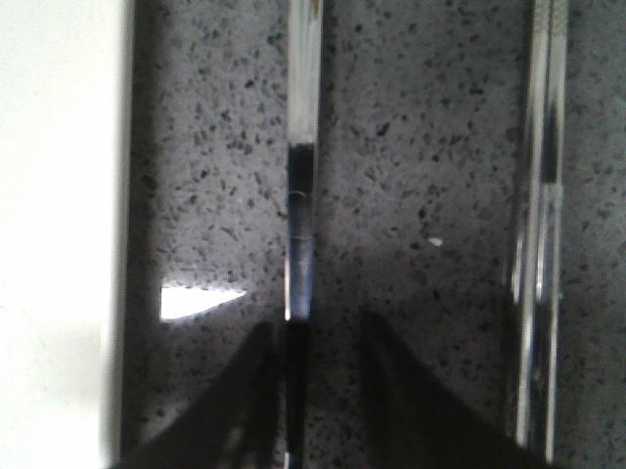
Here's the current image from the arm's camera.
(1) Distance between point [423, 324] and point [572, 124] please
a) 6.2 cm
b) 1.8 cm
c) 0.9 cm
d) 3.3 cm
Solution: a) 6.2 cm
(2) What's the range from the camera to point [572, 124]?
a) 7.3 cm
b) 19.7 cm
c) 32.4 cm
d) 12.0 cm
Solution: d) 12.0 cm
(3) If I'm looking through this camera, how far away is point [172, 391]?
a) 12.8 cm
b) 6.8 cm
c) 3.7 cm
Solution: a) 12.8 cm
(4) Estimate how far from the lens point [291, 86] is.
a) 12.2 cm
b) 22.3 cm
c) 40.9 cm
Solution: a) 12.2 cm
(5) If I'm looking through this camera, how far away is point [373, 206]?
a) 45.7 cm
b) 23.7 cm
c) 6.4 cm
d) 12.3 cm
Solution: d) 12.3 cm
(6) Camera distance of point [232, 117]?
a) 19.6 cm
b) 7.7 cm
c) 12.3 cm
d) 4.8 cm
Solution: c) 12.3 cm
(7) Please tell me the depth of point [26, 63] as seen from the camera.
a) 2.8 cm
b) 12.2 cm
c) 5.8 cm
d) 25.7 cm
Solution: b) 12.2 cm
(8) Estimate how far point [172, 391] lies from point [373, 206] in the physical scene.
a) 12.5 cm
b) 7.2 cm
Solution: b) 7.2 cm
